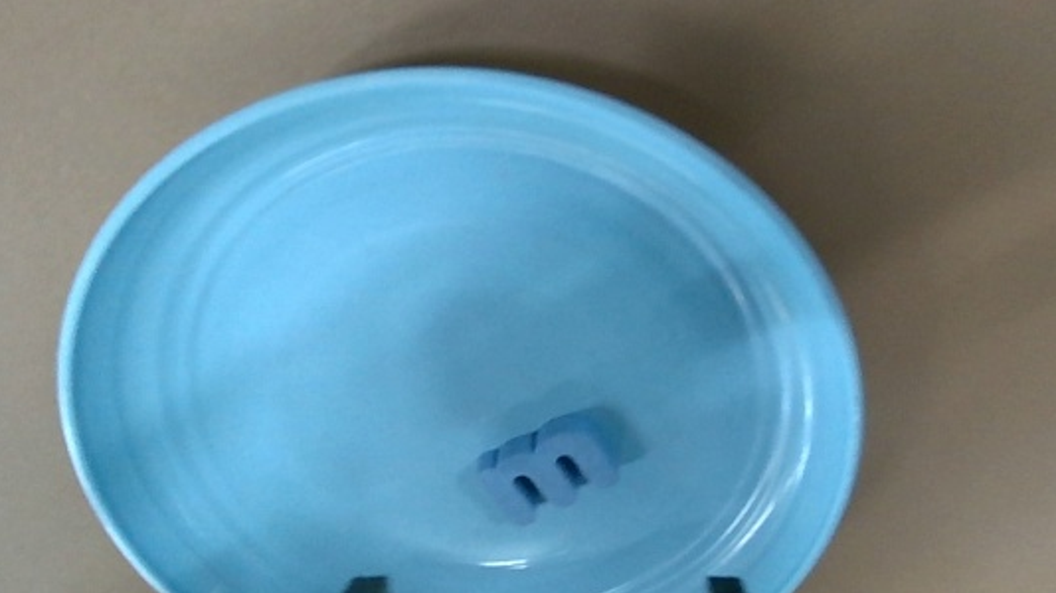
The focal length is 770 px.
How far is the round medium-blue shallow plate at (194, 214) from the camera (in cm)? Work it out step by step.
Physical span: about 18.9 cm
Opposite edges: (85, 255), (835, 523)
Span in the image = sqrt((835 - 85)^2 + (523 - 255)^2) = 796 px
Distance from the camera = focal length * physical span / span in the image = 770 * 18.9 / 796 = 18.3 cm
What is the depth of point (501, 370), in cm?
20.1
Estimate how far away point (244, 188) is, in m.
0.17
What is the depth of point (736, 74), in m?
0.17
